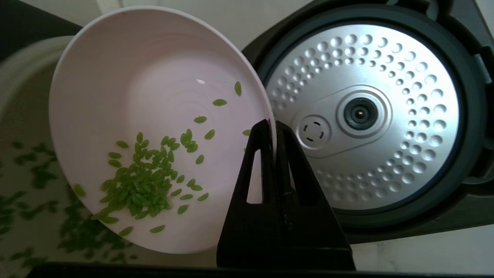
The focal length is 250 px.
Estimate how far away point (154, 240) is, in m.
0.162
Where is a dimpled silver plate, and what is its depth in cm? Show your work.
Location: (361, 60)
Opposite edges: (321, 32), (421, 188)
Size in pixels = √((421 - 321)² + (188 - 32)²) = 185 px
Real size ≈ 18.3 cm
Distance from the camera = focal length × real size / size in pixels = 250 × 18.3 / 185 = 24.7 cm
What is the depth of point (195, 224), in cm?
16.9
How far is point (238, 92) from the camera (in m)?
0.159
